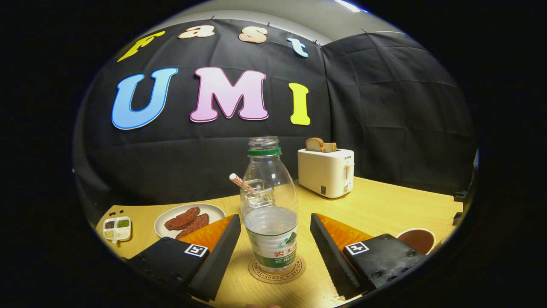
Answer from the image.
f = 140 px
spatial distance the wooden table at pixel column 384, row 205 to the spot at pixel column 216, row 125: 0.639 meters
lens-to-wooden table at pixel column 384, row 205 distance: 0.298 meters
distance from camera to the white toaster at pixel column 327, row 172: 0.401 meters
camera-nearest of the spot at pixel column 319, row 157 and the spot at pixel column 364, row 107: the spot at pixel column 319, row 157
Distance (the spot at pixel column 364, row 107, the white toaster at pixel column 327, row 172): 0.754 meters
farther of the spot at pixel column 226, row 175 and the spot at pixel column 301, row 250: the spot at pixel column 226, row 175
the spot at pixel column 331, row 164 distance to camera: 0.385 meters
